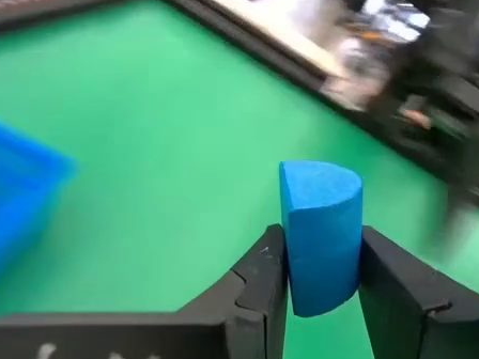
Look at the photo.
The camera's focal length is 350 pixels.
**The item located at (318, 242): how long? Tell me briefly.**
My estimate is 43mm.

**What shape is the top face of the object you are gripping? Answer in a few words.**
Roughly a half circle

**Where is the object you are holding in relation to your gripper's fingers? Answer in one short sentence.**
It is held between the two black fingers.

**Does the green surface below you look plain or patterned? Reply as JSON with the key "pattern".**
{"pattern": "plain"}

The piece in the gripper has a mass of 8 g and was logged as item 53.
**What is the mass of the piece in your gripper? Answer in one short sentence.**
The piece in the gripper has a mass of 8 g.

